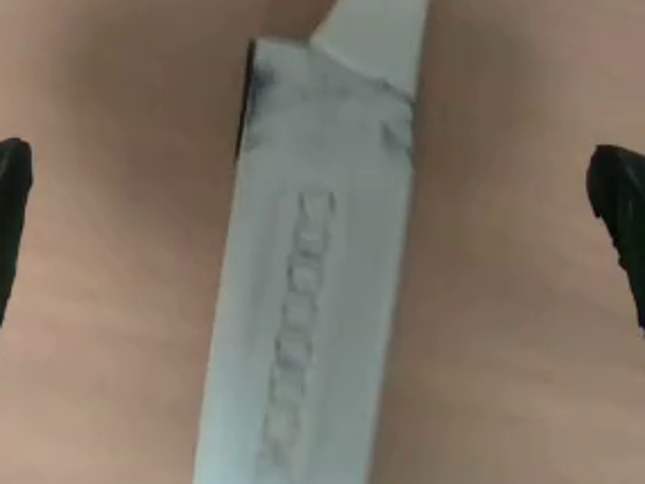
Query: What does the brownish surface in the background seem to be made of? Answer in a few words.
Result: Wood or wood-look material
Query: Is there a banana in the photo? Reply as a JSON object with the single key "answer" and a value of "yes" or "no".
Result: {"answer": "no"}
Query: How far is the spot near (x=311, y=297) to pixel (x=155, y=320)?
Result: The straight-line distance between the spot near (x=311, y=297) and pixel (x=155, y=320) is 4.2 cm.
Query: Determine the distance from pixel (x=603, y=385) to pixel (x=272, y=469).
Result: The real-world distance between pixel (x=603, y=385) and pixel (x=272, y=469) is approximately 8.9 cm.
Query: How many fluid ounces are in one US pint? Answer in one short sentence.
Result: One US pint is 16 US fluid ounces.
Query: Quick one: depth of pixel (x=397, y=152)?
Result: The camera is separated from pixel (x=397, y=152) by 18.7 cm.
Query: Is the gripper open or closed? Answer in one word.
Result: Open
Query: Estimate the distance from the camera to pixel (x=603, y=385).
Result: Measured from the camera, pixel (x=603, y=385) is 20.3 cm away.
